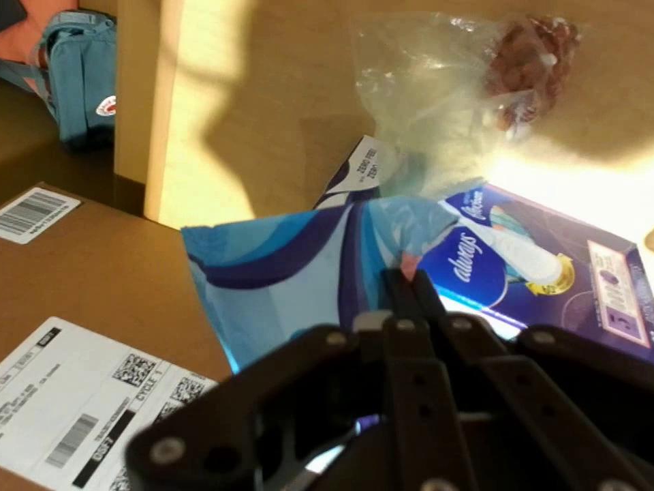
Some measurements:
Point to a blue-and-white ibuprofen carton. No blue-and-white ibuprofen carton visible
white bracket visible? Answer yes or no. No
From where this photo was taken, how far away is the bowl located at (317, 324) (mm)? Not in view
Can the camera see the light-blue packet right now? Answer yes or no. Yes
What's the range from the camera to the blue-and-purple carton located at (552, 273) (mm)? 288
